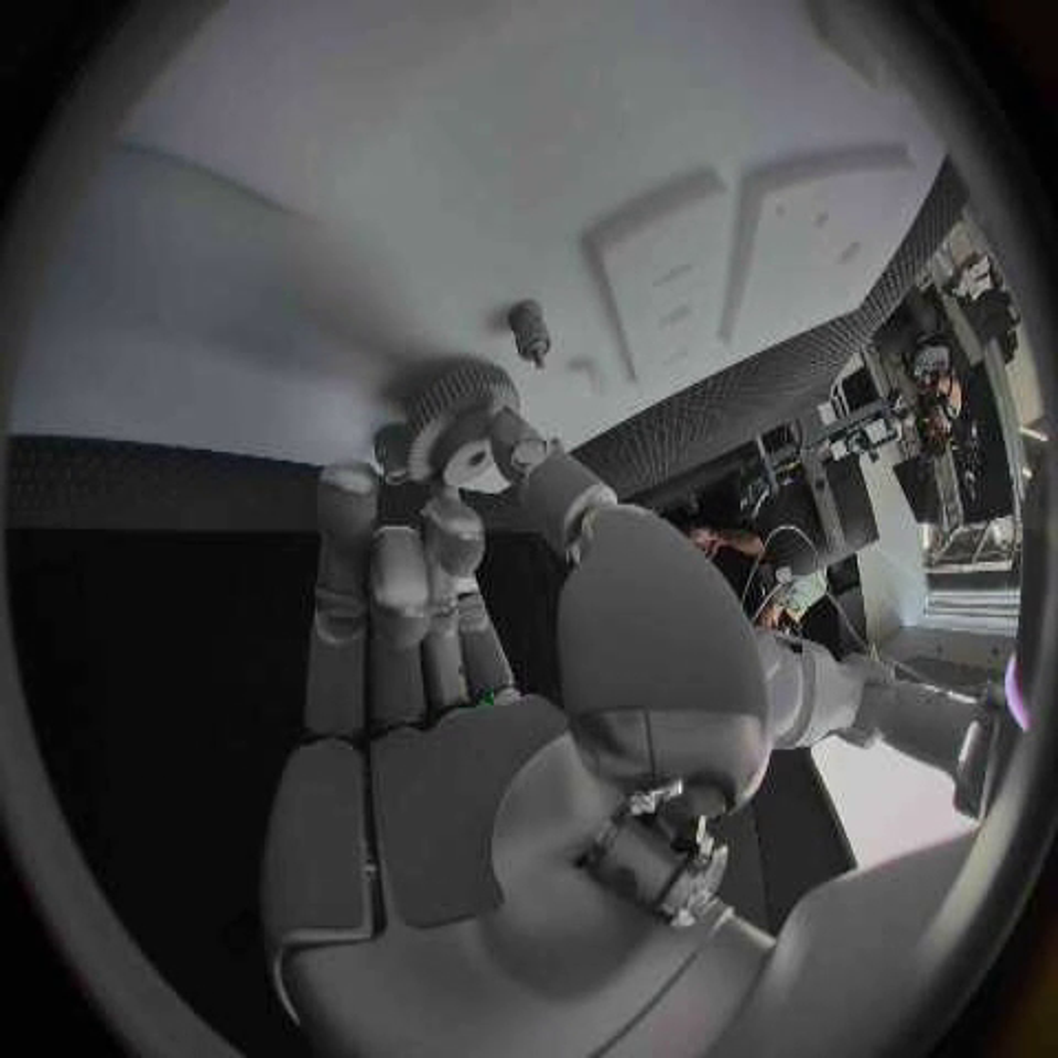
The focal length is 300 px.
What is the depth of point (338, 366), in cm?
9.6
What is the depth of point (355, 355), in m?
0.096
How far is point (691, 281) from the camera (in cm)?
9.8
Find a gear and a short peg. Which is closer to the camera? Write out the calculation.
Gear: at (450, 417), depth ≈ 12.4 cm
Short peg: at (530, 331), depth ≈ 10.1 cm
Compare the depths: 10.1 < 12.4
Answer: short peg
